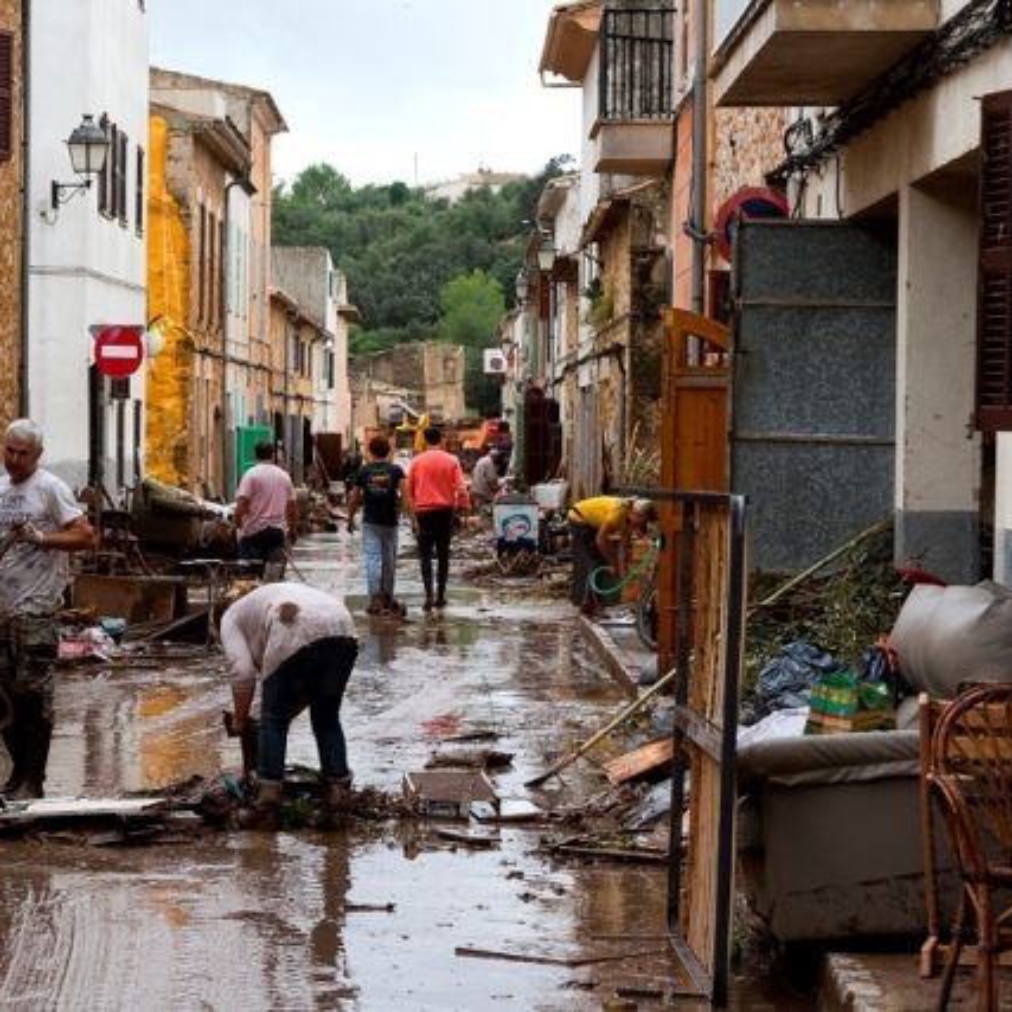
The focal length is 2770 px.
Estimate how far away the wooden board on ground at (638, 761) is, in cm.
1330.9
